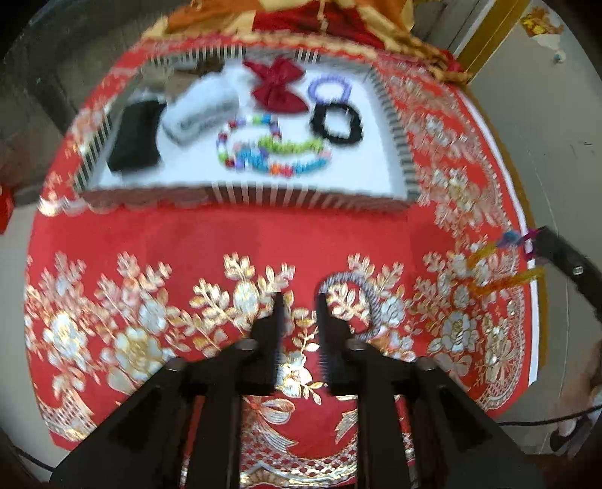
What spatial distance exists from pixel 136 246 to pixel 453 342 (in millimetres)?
326

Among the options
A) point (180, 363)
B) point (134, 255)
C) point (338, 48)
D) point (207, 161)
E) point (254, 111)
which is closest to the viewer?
point (180, 363)

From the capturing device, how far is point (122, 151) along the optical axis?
0.16 meters

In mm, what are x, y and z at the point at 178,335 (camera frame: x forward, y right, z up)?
(158, -95, -71)

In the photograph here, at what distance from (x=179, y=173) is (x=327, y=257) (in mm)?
158

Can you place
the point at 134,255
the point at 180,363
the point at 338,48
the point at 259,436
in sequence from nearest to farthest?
the point at 180,363 < the point at 259,436 < the point at 134,255 < the point at 338,48

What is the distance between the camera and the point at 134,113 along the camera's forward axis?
0.17 meters

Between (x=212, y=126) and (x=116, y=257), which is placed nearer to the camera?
(x=116, y=257)

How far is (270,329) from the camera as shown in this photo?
0.10m

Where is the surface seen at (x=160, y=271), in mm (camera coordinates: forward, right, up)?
(168, -114, -21)

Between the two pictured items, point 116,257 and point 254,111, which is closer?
point 116,257

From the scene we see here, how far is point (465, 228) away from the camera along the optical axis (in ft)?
0.77

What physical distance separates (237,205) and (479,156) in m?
0.40

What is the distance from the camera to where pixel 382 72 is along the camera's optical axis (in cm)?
31.0

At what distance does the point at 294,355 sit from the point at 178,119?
23.3cm

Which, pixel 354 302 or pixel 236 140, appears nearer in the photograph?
pixel 354 302

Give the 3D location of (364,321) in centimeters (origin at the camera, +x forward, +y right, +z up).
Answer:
(18.5, 5.6, -6.4)

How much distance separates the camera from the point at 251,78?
0.24 metres

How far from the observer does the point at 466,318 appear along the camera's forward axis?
20.2 cm

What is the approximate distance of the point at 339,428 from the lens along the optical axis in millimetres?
154

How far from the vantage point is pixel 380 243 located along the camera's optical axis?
0.21 meters

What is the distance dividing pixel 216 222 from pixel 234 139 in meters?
0.09

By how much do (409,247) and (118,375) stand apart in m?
0.30
